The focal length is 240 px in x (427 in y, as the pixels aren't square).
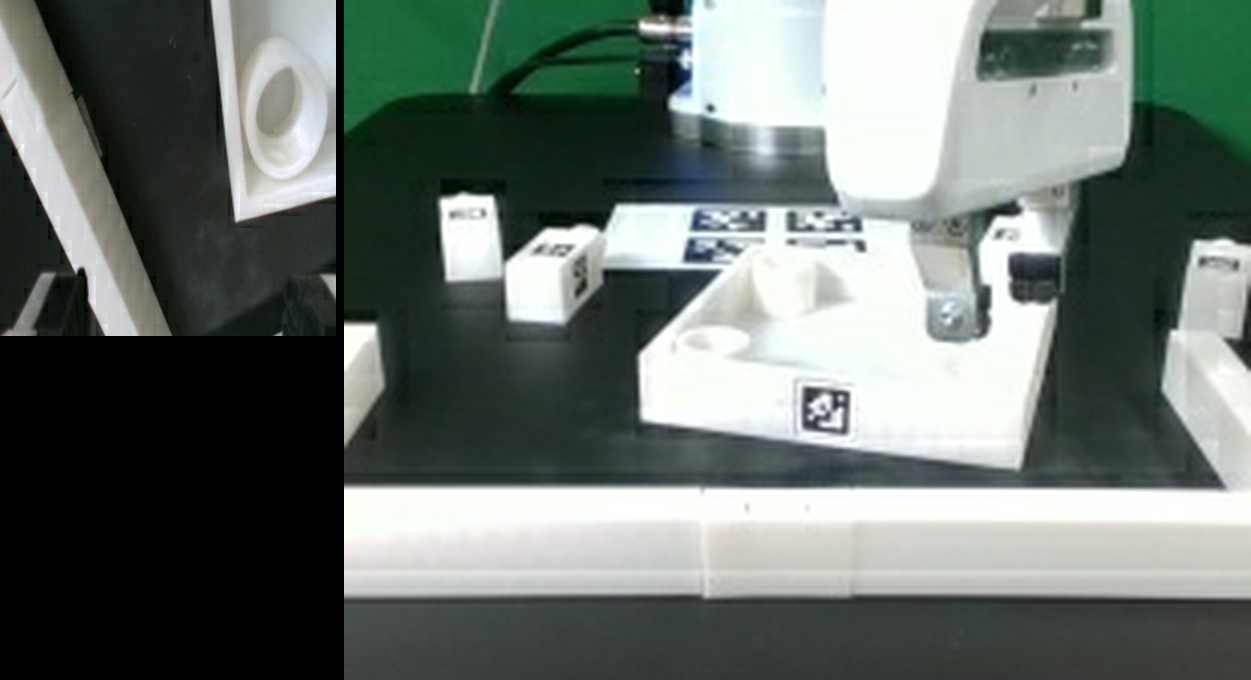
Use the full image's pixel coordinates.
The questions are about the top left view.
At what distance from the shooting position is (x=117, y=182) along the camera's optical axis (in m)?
0.15

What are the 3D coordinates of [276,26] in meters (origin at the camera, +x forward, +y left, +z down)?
(0.118, -0.053, -0.039)

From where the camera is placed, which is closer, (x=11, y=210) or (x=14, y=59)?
(x=14, y=59)

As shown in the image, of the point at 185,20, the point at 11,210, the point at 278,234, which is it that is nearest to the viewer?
the point at 185,20

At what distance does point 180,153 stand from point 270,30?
0.197ft

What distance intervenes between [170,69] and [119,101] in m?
0.03

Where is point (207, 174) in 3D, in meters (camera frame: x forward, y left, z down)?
(0.143, -0.022, 0.003)

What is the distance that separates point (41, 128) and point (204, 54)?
88 mm

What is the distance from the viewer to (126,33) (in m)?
0.13

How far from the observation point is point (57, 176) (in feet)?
0.42

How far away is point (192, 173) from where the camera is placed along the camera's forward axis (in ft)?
0.47

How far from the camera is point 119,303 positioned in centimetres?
14.1

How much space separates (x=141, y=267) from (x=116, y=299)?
0.02 meters

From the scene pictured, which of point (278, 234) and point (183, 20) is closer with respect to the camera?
point (183, 20)

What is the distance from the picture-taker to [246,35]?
0.12 meters

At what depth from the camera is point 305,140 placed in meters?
0.10

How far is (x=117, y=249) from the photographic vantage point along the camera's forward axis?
138 millimetres

